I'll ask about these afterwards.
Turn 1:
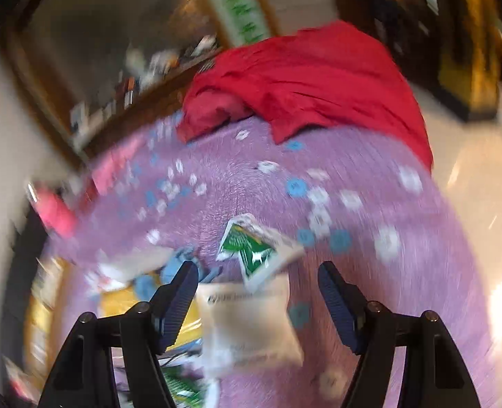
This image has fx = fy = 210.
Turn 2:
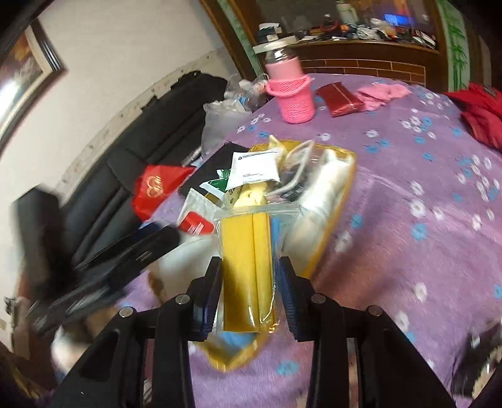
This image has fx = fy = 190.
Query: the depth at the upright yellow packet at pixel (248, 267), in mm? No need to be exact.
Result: 117
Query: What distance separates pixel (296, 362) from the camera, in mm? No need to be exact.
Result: 143
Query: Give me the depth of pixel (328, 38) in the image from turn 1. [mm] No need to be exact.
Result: 249
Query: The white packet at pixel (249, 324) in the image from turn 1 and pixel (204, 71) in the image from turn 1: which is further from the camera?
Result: pixel (204, 71) in the image from turn 1
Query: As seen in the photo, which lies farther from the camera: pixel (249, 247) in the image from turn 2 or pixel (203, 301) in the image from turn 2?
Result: pixel (249, 247) in the image from turn 2
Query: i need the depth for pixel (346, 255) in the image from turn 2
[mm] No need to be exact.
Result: 190
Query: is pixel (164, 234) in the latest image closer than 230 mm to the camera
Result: Yes
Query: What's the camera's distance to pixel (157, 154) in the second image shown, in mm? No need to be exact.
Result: 1016
